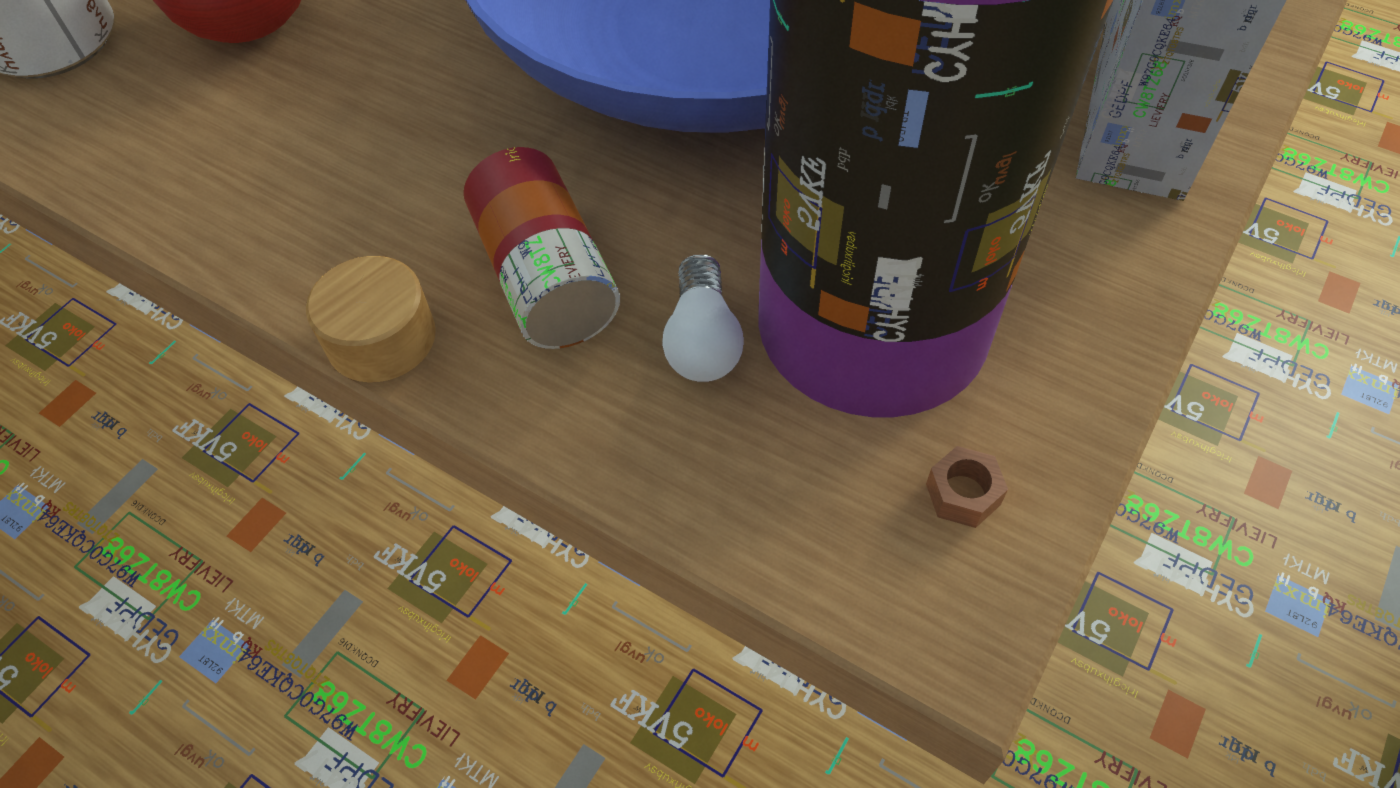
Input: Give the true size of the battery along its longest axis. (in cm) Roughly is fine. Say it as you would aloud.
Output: seven centimetres
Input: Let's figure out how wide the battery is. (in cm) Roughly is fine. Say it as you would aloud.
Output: three centimetres
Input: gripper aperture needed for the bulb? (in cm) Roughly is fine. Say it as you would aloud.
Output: two centimetres
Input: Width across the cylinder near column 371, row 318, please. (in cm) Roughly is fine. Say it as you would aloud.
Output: three centimetres
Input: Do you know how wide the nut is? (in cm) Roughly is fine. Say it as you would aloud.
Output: two centimetres
